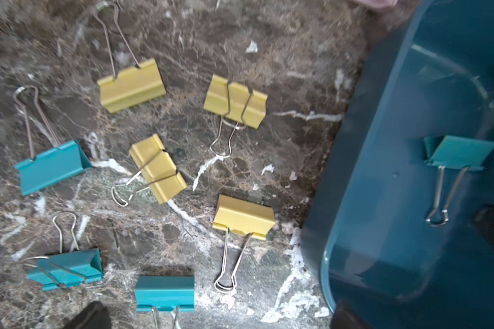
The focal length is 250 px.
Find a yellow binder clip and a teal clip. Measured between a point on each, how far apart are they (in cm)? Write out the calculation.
Yellow binder clip: pixel (245, 218), depth ≈ 21.2 cm
Teal clip: pixel (46, 168), depth ≈ 19.4 cm
Difference across the image ≈ 16.5 cm
Depth difference = 21.2 - 19.4 = 1.8 cm
Straight-line distance = √(difference across the image² + depth difference²) = √(16.5² + 1.8²) = 16.6 cm
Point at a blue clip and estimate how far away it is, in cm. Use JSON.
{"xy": [70, 269], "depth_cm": 19.6}
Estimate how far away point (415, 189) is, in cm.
23.4
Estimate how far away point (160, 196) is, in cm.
20.2
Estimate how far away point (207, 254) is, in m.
0.226
